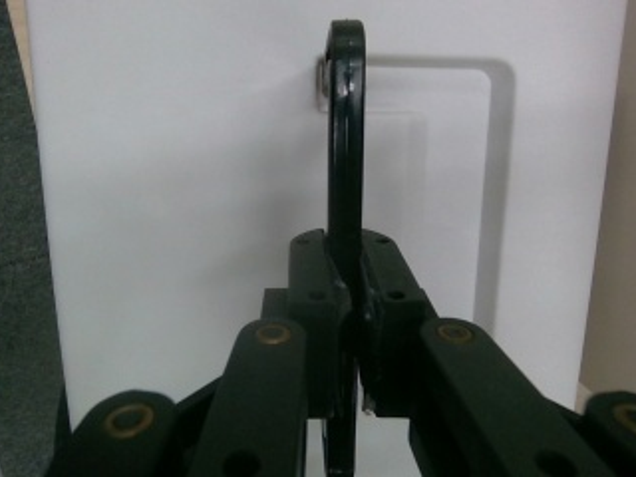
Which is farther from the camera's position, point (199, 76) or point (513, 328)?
point (513, 328)

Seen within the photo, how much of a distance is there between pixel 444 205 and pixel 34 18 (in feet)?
0.624

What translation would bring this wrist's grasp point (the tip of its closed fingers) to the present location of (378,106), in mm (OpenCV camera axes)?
(21, -64, 71)

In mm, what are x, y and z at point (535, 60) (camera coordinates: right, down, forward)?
(92, -75, 185)

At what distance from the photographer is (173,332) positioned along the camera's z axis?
0.672ft

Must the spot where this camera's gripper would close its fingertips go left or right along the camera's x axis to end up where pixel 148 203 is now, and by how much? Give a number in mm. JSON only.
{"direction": "left", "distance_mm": 81}

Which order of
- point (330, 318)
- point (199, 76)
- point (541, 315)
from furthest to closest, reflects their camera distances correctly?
point (541, 315) → point (199, 76) → point (330, 318)

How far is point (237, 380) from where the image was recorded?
2.43 inches

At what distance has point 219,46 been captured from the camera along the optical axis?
18.0 cm

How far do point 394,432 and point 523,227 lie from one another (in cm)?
10.9

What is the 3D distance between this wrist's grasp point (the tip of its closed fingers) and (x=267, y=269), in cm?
9.2

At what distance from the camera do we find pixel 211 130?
7.36 inches

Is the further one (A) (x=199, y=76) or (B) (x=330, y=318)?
(A) (x=199, y=76)

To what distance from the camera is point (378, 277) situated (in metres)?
0.086

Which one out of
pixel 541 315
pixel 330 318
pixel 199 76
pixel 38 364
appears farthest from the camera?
pixel 38 364

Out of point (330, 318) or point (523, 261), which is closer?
point (330, 318)

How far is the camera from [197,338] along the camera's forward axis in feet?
0.676

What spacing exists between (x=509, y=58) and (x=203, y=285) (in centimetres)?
16.7

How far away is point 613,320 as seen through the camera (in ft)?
0.640

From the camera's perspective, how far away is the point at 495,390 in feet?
0.201

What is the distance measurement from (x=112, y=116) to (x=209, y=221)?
0.061 m

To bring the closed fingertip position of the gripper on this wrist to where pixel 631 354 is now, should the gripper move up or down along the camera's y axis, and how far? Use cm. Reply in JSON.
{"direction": "down", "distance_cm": 4.1}

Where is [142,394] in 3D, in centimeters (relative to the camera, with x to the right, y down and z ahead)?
(-2.5, 2.2, 6.1)

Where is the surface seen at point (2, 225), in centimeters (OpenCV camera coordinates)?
(-62.4, -2.6, 82.0)

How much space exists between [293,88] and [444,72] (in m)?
0.064

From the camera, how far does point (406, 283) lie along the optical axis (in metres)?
0.085

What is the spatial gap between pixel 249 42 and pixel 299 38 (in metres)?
0.021
